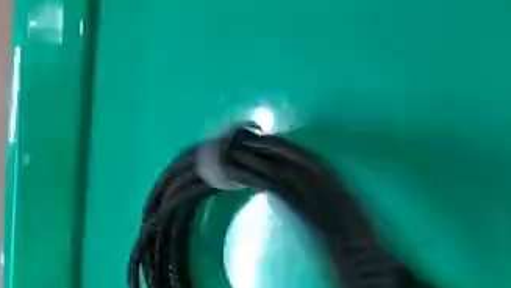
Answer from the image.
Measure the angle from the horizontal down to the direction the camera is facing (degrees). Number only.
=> 51
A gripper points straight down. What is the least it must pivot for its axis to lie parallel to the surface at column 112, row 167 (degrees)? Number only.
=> 90
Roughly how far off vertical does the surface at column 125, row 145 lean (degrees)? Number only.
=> 89
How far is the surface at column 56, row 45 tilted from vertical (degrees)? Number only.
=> 22
